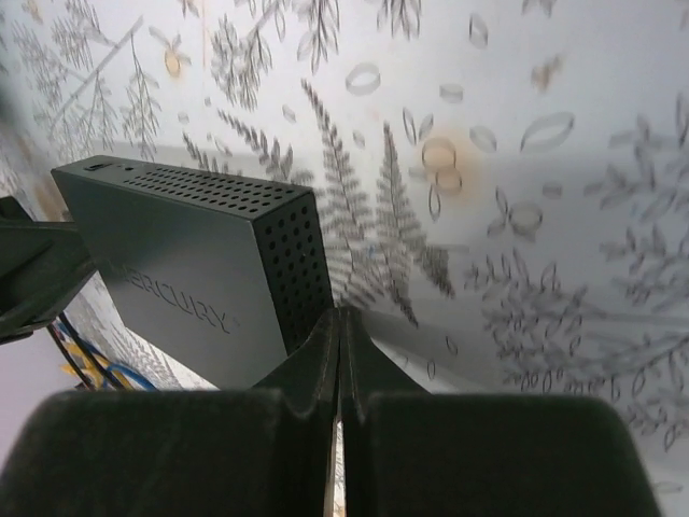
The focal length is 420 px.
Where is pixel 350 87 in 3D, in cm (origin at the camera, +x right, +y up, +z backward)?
(0.1, 4.4, -10.7)

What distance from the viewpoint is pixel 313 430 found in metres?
0.046

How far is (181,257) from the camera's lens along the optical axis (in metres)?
0.160

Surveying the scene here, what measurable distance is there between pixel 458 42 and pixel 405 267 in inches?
2.37

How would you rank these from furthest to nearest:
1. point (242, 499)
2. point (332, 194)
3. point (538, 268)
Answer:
point (332, 194) > point (538, 268) > point (242, 499)

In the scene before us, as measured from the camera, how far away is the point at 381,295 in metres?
0.135

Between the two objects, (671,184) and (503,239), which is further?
(503,239)

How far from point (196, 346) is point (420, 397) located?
179mm

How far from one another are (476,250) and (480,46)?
1.81 inches

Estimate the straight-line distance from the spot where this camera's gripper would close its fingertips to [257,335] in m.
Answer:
0.030

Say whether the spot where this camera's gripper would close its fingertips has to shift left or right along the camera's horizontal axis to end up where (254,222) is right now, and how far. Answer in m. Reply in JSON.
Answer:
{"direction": "left", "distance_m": 0.024}

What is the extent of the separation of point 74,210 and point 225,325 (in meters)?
0.113

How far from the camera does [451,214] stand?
0.346 feet

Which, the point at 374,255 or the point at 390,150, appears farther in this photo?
the point at 374,255

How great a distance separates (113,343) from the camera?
1.371 feet

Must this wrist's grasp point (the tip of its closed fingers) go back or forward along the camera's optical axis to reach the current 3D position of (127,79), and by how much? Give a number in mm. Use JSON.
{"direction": "forward", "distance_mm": 22}

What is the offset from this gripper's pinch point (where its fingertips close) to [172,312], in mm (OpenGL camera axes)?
(-77, -4, -44)

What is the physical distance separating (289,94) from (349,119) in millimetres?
22

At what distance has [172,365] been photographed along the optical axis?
0.323 meters

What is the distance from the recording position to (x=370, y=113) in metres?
0.107

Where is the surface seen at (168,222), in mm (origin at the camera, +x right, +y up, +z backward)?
(-64, 15, -153)

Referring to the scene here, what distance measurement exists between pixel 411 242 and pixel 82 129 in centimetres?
20.2

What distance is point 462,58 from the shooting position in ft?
0.284

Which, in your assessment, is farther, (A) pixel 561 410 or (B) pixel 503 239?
(B) pixel 503 239

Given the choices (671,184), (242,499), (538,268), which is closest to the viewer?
(242,499)

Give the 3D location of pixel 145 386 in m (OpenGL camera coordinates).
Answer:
(-0.189, -0.117, -0.399)

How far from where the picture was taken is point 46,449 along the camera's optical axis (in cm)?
3.1
